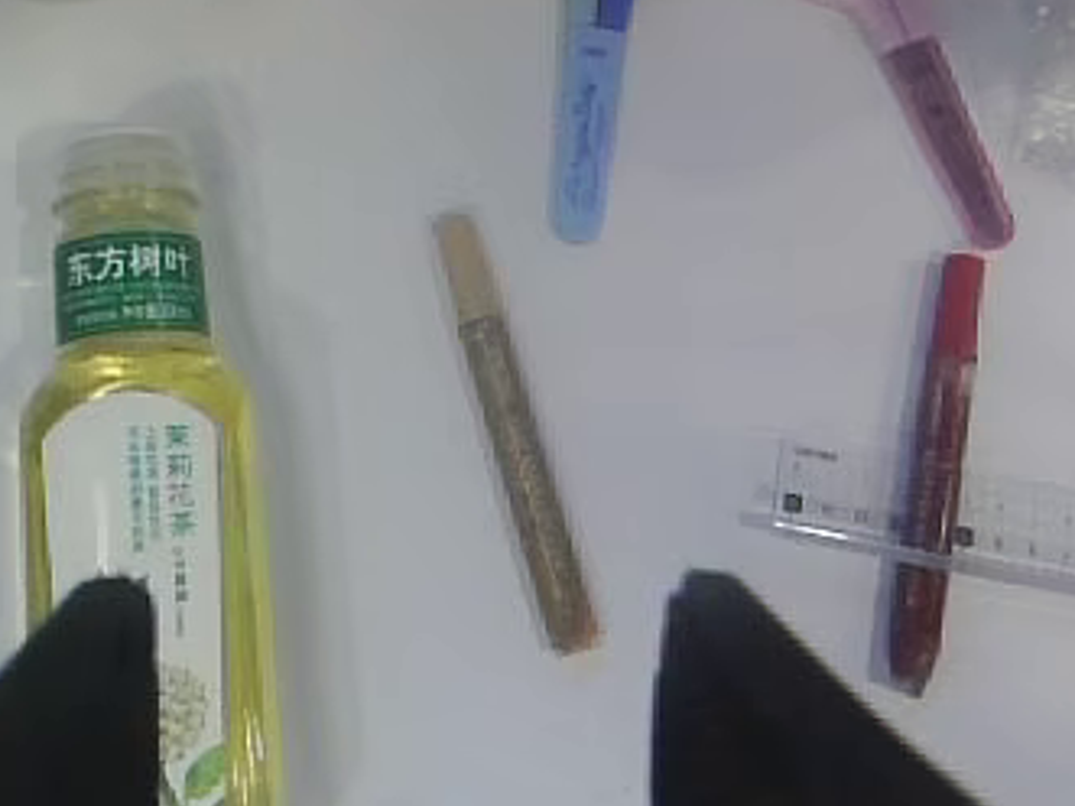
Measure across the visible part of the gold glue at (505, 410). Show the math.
Physical span ~ 13.0 cm
Opposite edges: (447, 215), (578, 651)
Span in pixels = sqrt((578 - 447)**2 + (651 - 215)**2) = 455 px
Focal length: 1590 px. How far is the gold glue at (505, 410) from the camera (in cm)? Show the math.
Distance = focal length * physical span / span in pixels = 1590 * 13.0 / 455 = 45.4 cm
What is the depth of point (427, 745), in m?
0.445
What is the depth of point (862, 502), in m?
0.466
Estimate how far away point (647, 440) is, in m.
0.468
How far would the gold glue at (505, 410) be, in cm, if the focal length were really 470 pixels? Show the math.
Distance = focal length * physical span / span in pixels = 470 * 13.0 / 455 = 13.4 cm
